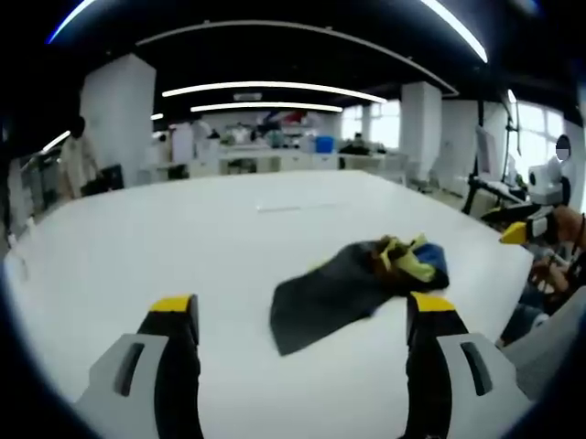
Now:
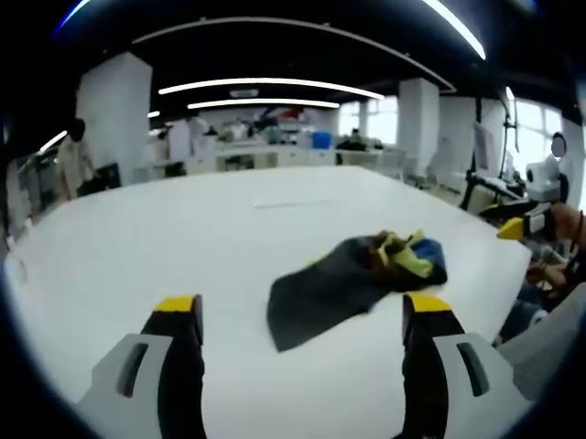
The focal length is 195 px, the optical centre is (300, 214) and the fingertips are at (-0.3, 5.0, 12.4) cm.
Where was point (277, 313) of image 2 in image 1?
[281, 317]
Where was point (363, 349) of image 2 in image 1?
[367, 353]
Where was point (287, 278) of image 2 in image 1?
[290, 282]
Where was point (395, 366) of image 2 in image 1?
[398, 368]
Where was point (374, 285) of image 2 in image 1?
[377, 290]
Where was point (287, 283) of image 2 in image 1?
[289, 288]
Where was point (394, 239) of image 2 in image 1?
[396, 244]
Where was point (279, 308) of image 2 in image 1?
[282, 312]
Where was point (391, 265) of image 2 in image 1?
[394, 270]
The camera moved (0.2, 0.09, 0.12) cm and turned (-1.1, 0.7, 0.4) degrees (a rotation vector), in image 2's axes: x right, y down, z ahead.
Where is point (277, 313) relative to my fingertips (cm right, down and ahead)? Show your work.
Match in image 1: (281, 317)
Lens distortion: small
Corrected for the turn = (281, 317) rotated by (1.1, -0.7, -0.4) degrees = (279, 313)
Disparity in x = 279 - 277 = 2 px, too small to triangulate
Depth ≈ 20.9 cm
Right of the camera ≈ -2.7 cm
Down from the camera ≈ 11.8 cm
Offset = (right, down, depth) - fingertips = (-2.7, 11.8, 20.9) - (-0.3, 5.0, 12.4) = (-2.4, 6.8, 8.5) cm
If I closed now, would that point be between the fingertips? no
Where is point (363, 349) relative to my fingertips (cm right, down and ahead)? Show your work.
Match in image 1: (367, 353)
Lens distortion: too large to triangulate
Depth ≈ 16.8 cm
Right of the camera ≈ 7.0 cm
Down from the camera ≈ 15.0 cm
Offset = (right, down, depth) - fingertips = (7.0, 15.0, 16.8) - (-0.3, 5.0, 12.4) = (7.3, 10.0, 4.4) cm
If I closed now, would that point be between the fingertips? no
